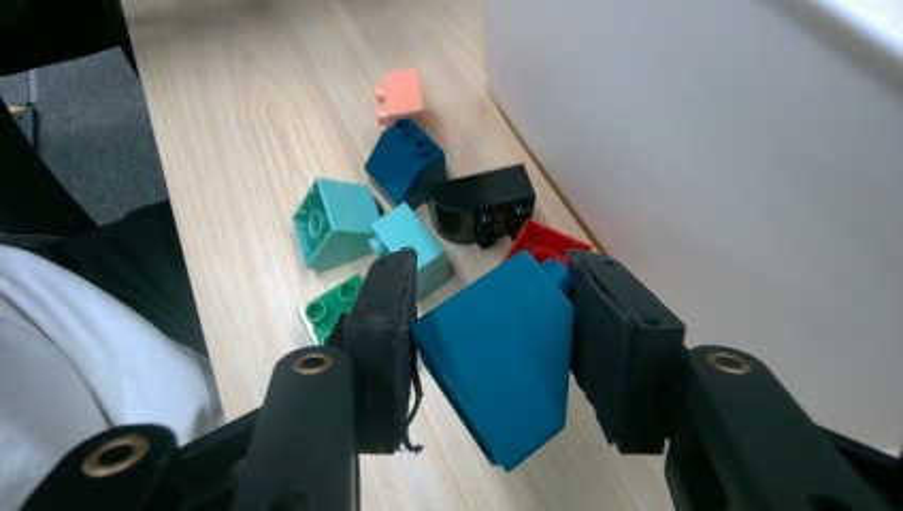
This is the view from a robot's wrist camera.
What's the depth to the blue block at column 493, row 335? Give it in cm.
8.9 cm.
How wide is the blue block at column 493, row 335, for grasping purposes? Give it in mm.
28 mm or so.
